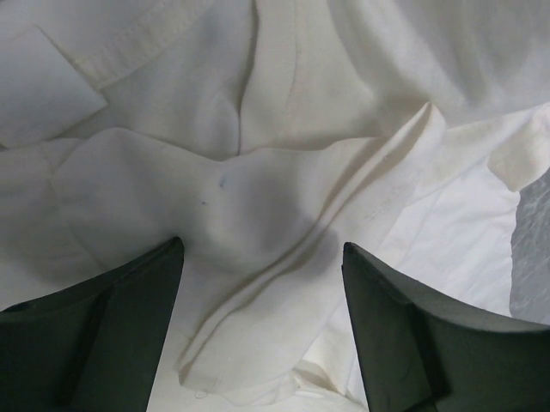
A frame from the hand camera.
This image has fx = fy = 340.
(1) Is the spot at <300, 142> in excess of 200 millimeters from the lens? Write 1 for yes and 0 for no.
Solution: 0
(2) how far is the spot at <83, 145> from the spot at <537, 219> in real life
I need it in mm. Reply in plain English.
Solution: Between the spot at <537, 219> and the spot at <83, 145>, the distance is 473 millimeters.
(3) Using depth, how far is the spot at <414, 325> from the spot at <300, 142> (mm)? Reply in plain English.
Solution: Measured in 3D, the distance from the spot at <414, 325> to the spot at <300, 142> is 105 millimeters.
